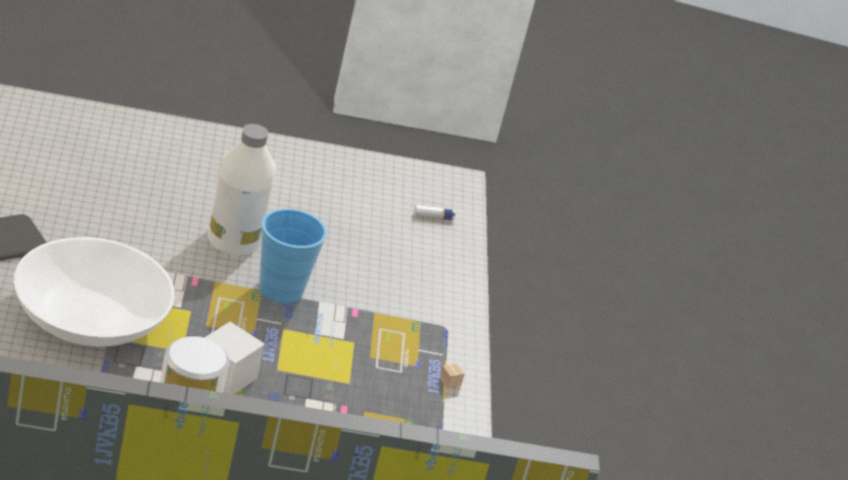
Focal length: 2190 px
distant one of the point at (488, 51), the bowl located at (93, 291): point at (488, 51)
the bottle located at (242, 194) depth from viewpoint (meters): 2.5
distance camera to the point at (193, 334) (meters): 2.5
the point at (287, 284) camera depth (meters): 2.5
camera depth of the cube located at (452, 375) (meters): 2.5
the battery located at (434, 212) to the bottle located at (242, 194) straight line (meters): 0.3
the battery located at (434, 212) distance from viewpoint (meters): 2.7
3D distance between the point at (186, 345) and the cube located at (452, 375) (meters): 0.4
